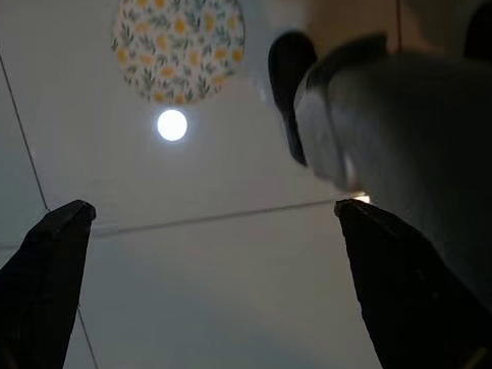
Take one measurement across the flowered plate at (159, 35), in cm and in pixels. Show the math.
True size: about 19.5 cm
Opposite edges: (113, 35), (244, 35)
Apparent size = 244 - 113 = 131 px
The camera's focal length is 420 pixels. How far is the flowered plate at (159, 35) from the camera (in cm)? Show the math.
Distance from the camera = focal length * true size / apparent size = 420 * 19.5 / 131 = 62.5 cm
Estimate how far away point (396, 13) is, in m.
0.579
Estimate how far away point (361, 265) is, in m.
0.098
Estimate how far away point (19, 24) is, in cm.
62.9
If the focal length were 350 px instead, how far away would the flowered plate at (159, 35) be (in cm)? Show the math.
Distance from the camera = focal length * true size / apparent size = 350 * 19.5 / 131 = 52.1 cm
